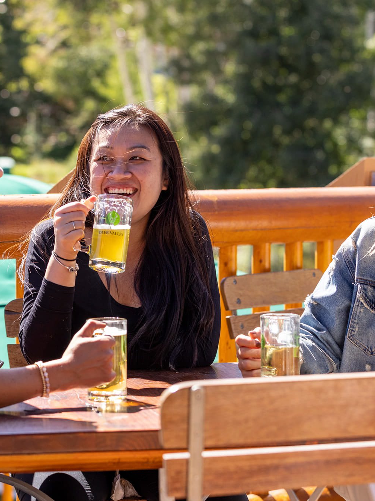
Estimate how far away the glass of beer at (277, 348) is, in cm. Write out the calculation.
Opposite edges: (278, 312), (279, 376)
Physical span ≈ 16.6 cm
Apparent span = √((279 - 278)² + (376 - 312)²) = 64 px
Focal length ≈ 820 px
Distance = focal length · physical span / apparent span = 820 · 16.6 / 64 = 212.7 cm
